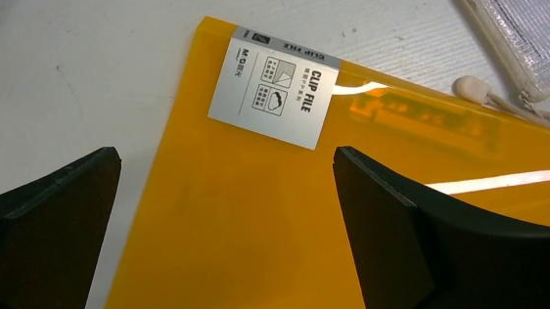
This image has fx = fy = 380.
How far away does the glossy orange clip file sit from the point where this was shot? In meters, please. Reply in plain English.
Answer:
The glossy orange clip file sits about 0.243 metres away.
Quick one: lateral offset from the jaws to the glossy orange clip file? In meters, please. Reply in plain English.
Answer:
About 0.005 metres to the right, I think.
